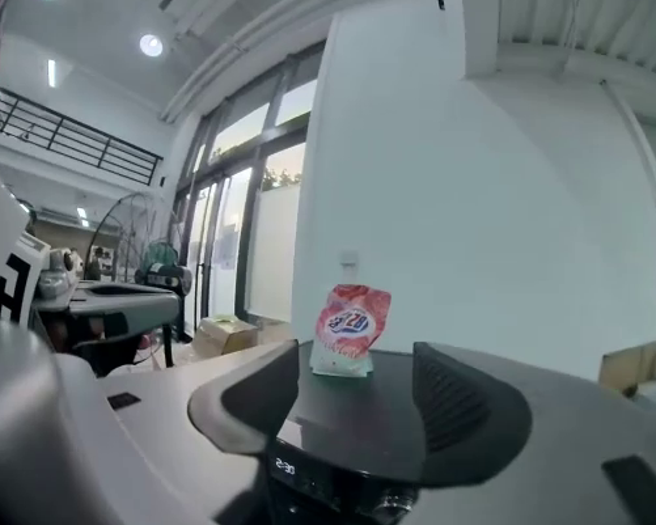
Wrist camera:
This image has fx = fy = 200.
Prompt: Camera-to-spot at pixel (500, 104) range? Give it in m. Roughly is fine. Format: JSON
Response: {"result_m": 0.7}

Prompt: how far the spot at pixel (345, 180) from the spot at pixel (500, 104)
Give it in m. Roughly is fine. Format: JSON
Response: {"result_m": 1.1}

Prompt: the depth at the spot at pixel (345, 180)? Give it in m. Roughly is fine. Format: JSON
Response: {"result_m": 1.2}

